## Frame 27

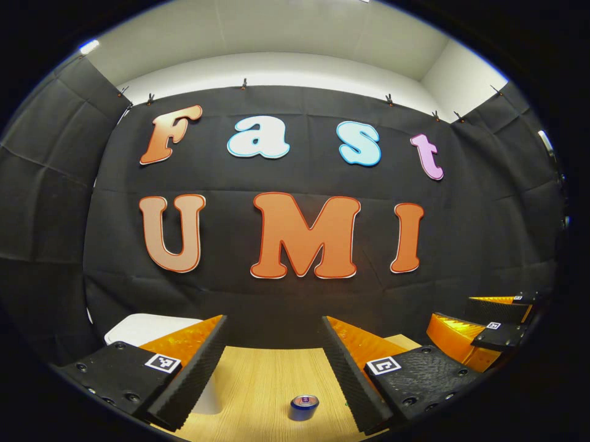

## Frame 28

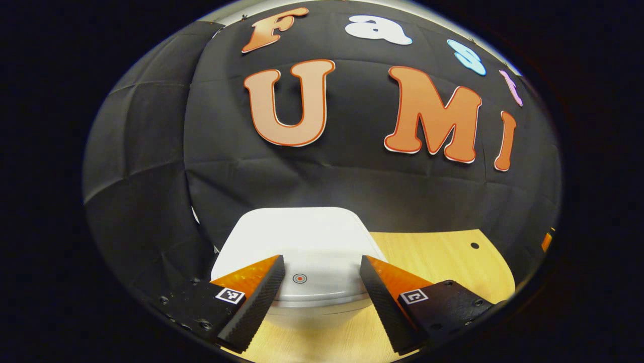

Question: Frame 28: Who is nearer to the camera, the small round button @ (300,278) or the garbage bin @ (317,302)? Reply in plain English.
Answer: That would be the garbage bin.

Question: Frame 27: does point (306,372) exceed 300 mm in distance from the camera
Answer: Yep.

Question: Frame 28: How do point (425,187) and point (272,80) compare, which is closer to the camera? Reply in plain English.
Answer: That's point (272,80).

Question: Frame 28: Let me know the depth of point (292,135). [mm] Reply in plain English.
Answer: That's 515 mm.

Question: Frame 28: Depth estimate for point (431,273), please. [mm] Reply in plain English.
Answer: Depth: 419 mm.

